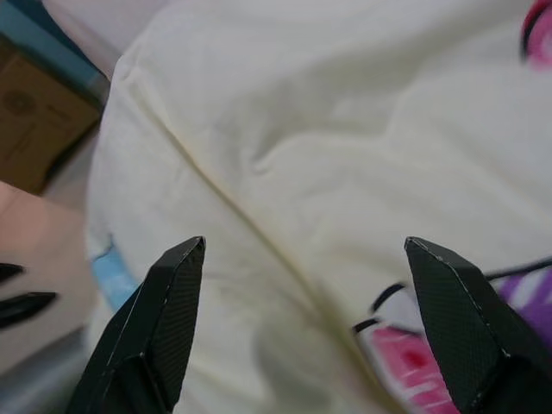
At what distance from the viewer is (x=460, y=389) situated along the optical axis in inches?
3.13

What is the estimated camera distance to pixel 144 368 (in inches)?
2.68

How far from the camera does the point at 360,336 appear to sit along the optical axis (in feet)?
0.539

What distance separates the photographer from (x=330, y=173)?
18.3 centimetres

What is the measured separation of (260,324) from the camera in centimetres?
17.1

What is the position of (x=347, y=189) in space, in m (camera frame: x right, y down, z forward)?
(0.036, -0.008, 0.179)

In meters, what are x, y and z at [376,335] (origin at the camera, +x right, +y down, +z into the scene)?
(0.046, 0.061, 0.160)

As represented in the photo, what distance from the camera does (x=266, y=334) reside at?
0.170m

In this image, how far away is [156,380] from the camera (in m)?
0.072

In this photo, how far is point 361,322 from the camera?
0.542ft

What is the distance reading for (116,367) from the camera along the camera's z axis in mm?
65

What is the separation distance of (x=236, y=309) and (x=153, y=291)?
103mm

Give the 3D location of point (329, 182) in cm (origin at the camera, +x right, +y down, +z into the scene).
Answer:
(2.8, -1.1, 18.3)
